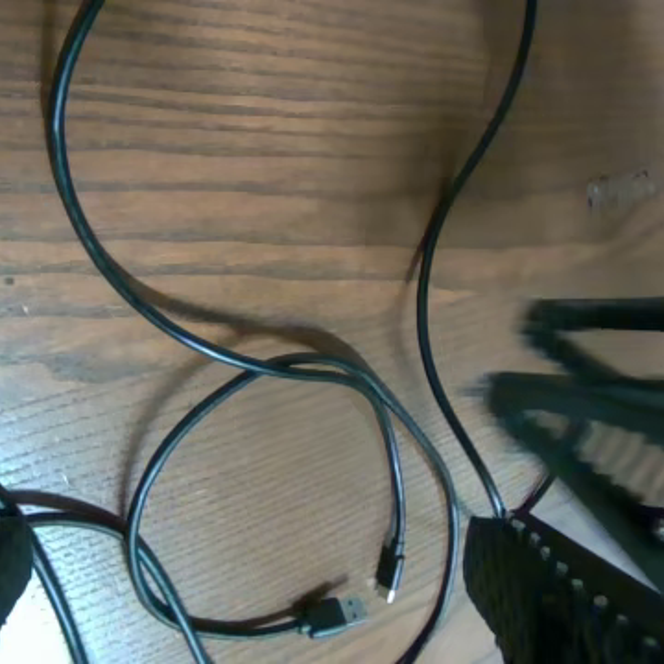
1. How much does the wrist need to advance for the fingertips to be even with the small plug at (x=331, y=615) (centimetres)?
12.2 centimetres.
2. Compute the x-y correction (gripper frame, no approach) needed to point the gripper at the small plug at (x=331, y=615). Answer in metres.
Right 0.038 metres; down 0.169 metres.
